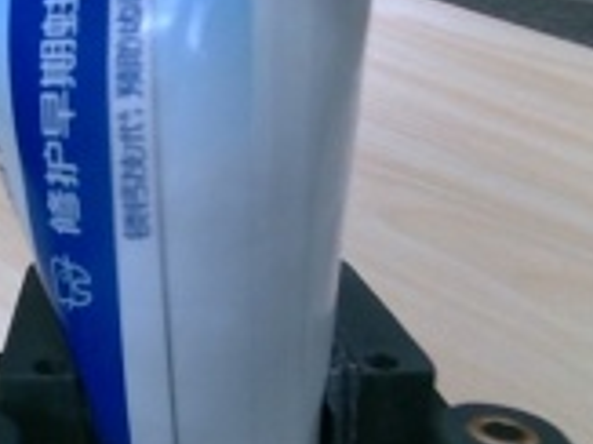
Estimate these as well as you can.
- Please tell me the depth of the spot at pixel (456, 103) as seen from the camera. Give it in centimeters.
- 30.7 cm
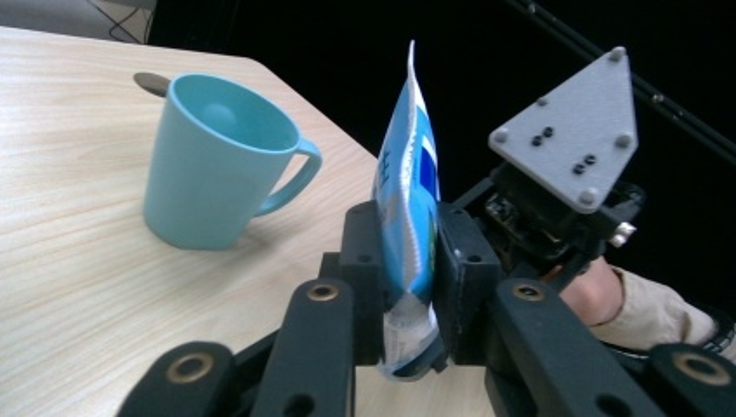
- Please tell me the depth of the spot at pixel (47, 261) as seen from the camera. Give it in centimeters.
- 21.1 cm
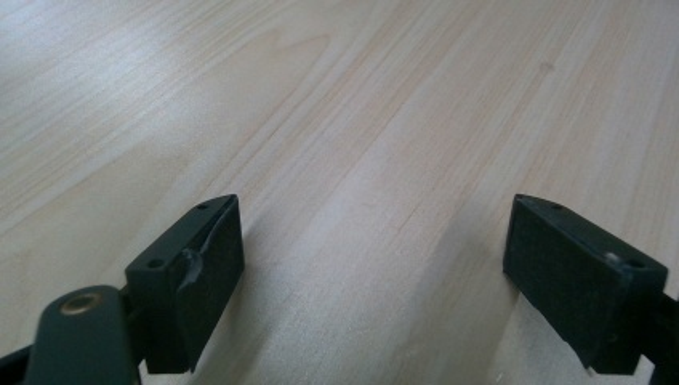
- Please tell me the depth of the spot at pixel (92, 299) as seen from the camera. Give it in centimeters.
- 6.1 cm
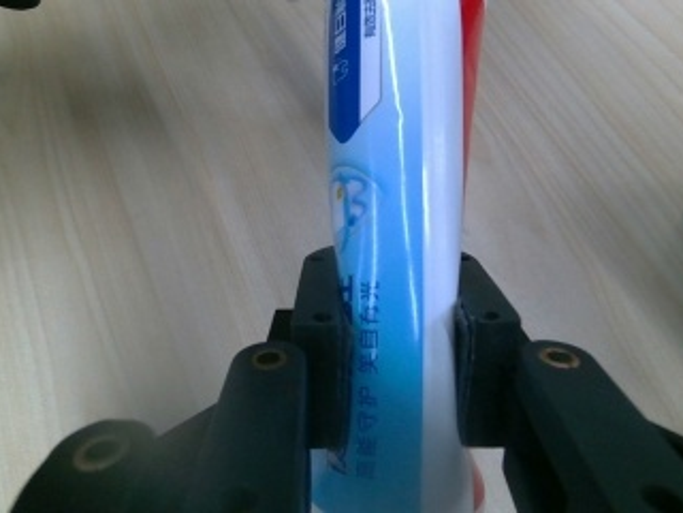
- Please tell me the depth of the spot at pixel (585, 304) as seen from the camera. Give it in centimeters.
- 17.9 cm
